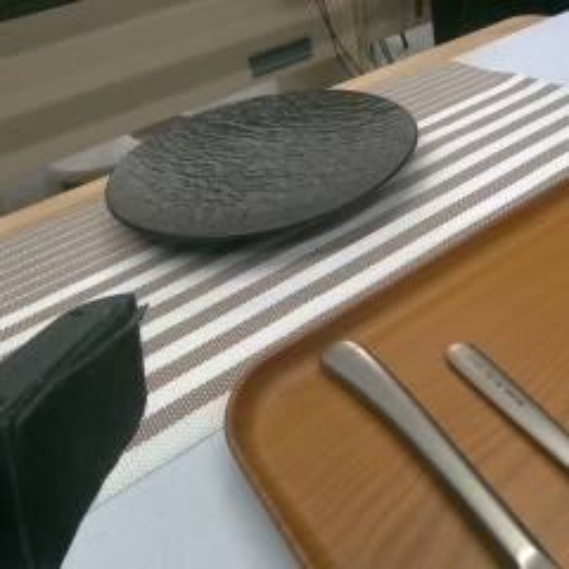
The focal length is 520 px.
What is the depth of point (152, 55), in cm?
131.3
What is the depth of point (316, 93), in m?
0.412
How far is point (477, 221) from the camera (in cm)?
27.5
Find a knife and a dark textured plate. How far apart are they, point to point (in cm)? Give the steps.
Knife: at (352, 366), depth ≈ 20.0 cm
Dark textured plate: at (269, 162), depth ≈ 35.8 cm
Gap across the image ≈ 12.6 cm
Depth gap = 35.8 − 20.0 = 15.8 cm
Distance = √(gap across the image² + depth gap²) = √(12.6² + 15.8²) = 20.2 cm
